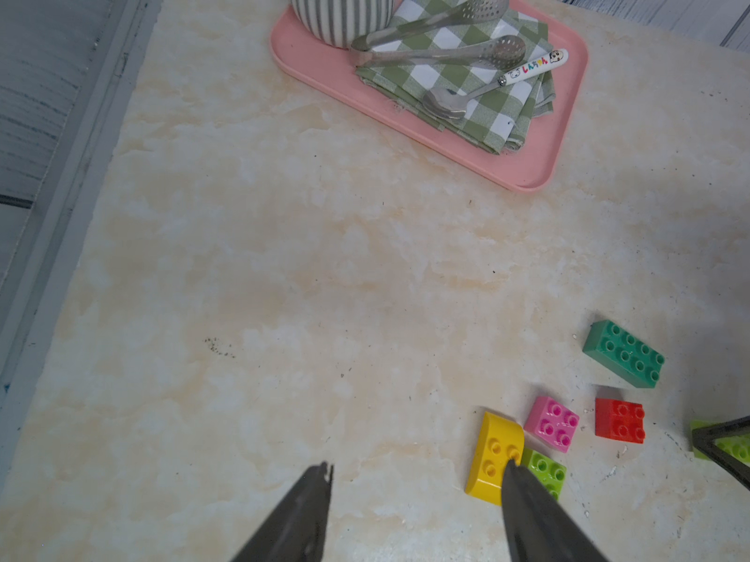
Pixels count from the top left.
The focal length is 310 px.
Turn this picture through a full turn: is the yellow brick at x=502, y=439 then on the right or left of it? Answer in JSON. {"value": "right"}
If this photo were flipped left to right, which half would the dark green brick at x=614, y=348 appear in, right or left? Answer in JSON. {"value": "left"}
